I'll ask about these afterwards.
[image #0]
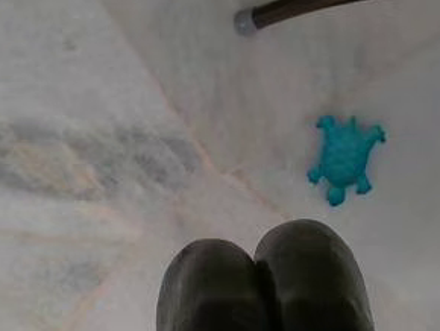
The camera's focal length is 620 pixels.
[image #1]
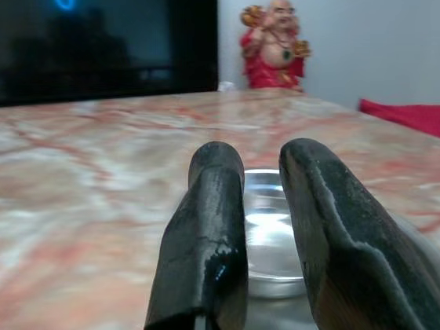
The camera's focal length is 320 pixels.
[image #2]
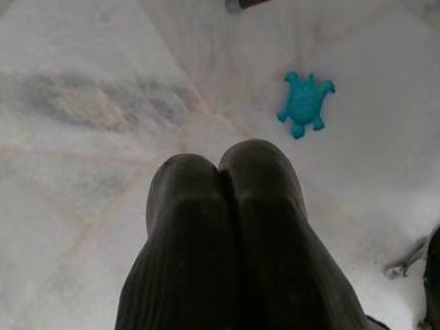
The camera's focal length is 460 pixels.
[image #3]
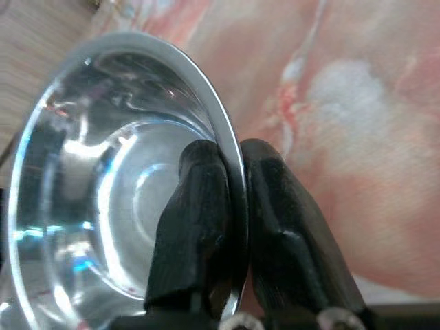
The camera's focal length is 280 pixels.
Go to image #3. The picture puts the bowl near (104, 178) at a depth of 16.5 cm.
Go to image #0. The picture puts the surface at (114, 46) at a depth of 68.4 cm.
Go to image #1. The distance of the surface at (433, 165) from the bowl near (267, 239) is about 32.3 cm.
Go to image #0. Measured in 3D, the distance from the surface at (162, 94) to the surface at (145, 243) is 16.0 cm.
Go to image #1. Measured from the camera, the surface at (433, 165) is 44.6 cm away.
